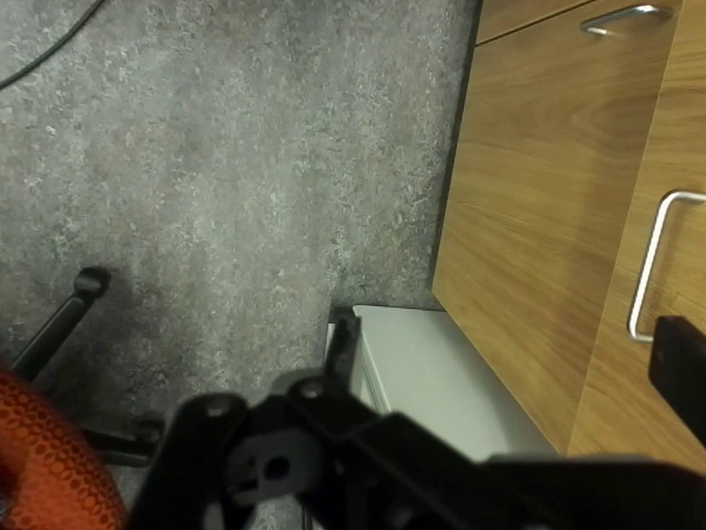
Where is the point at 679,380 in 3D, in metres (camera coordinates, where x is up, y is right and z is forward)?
(-0.030, 0.086, 0.136)

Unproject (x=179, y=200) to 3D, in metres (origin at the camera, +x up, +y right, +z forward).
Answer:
(0.121, -0.322, 1.045)

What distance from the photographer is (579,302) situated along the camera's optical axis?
1.663ft

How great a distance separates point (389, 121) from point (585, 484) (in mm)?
993

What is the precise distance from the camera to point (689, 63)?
1.209 ft

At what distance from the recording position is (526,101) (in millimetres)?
672

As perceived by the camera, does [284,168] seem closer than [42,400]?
No

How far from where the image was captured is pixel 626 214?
0.446m

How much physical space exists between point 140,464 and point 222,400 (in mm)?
1134

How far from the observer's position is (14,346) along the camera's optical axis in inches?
43.21

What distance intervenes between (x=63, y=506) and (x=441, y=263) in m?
0.644

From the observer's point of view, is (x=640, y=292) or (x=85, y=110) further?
(x=85, y=110)

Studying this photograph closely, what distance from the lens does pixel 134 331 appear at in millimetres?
1104

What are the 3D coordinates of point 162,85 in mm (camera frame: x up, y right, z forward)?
(319, -335, 991)

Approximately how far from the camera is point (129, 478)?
46.65 inches

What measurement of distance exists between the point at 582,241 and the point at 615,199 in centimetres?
5.9

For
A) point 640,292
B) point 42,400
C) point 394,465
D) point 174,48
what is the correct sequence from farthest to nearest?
1. point 174,48
2. point 42,400
3. point 640,292
4. point 394,465

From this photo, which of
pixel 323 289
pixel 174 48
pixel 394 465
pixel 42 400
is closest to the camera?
pixel 394 465

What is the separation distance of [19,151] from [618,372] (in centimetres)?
103.1

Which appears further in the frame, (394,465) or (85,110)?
(85,110)

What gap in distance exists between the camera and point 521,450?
638 mm

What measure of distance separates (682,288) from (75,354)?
108.8 cm

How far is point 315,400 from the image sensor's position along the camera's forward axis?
4.45 inches
